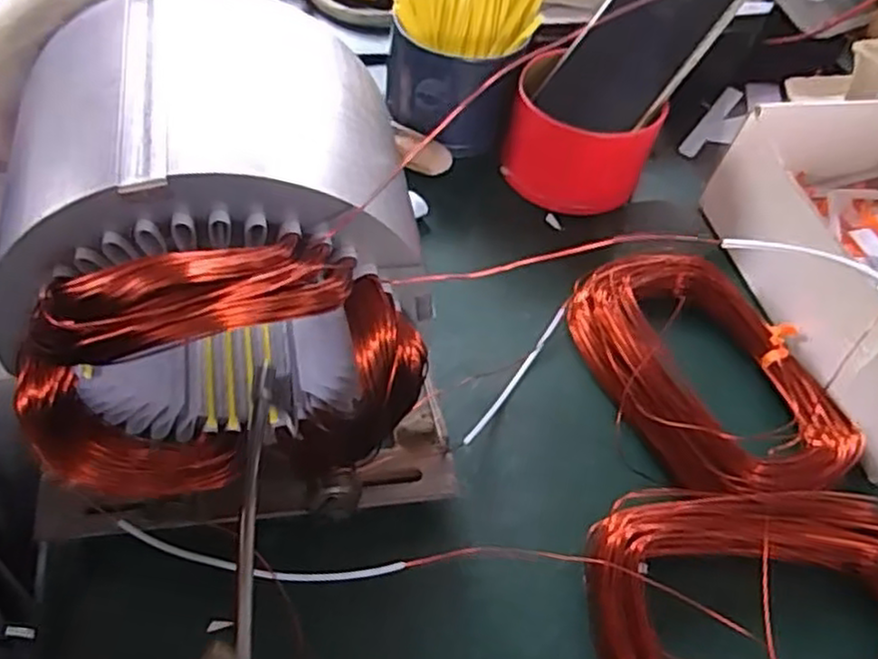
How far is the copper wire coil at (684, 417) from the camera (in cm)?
42.1
